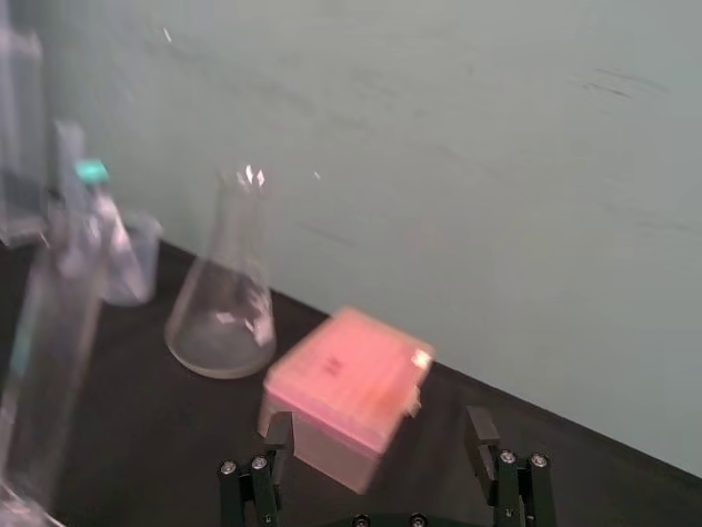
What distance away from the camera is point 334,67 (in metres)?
0.475

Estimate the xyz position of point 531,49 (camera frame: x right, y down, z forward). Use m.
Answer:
(0.167, -0.198, 0.403)

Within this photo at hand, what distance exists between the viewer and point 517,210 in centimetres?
45.6

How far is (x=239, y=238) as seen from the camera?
48.6 cm

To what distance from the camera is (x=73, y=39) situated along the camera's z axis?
577 mm

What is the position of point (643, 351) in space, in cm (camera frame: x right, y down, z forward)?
(31.2, 9.4, 45.9)

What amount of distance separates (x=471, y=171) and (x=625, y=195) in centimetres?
14.8

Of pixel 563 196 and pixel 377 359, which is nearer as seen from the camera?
pixel 377 359

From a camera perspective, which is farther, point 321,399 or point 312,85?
point 312,85

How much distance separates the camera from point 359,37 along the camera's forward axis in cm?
45.5

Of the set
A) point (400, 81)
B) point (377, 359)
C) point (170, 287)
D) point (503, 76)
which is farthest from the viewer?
point (170, 287)

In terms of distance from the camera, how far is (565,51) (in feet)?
1.295

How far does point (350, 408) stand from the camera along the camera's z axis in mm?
323

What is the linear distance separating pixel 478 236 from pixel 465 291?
0.068 metres

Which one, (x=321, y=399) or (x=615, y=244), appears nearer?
(x=321, y=399)

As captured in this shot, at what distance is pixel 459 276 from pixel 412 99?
0.657 feet

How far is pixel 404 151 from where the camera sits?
478 millimetres

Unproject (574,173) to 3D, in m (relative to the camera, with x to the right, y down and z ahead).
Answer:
(0.219, -0.088, 0.426)

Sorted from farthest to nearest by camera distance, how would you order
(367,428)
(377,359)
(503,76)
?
(503,76) > (377,359) > (367,428)

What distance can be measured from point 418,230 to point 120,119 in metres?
0.431

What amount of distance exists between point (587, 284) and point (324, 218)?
0.302 meters

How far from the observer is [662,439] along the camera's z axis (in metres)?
0.482

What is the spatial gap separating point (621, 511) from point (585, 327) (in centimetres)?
17.8
